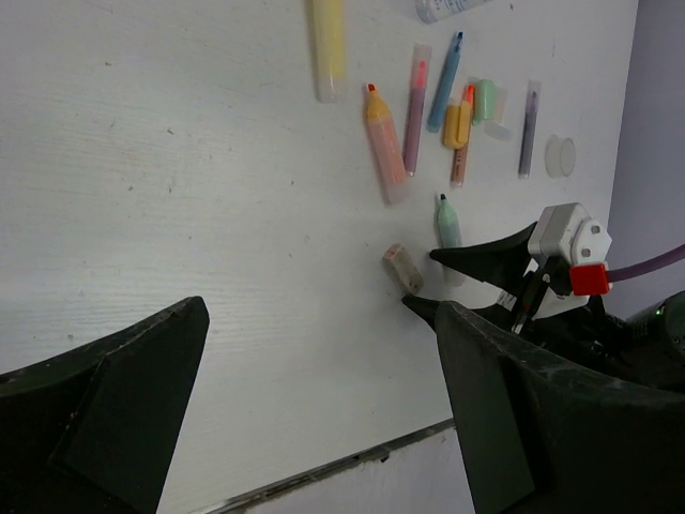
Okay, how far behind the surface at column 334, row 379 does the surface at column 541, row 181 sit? around 19.0 centimetres
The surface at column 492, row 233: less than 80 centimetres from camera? yes
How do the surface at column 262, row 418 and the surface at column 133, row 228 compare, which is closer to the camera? the surface at column 133, row 228
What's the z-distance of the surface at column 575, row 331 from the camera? around 32.2 centimetres
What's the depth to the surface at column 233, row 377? around 31.0 centimetres
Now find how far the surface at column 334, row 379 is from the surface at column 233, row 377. around 10.0 centimetres
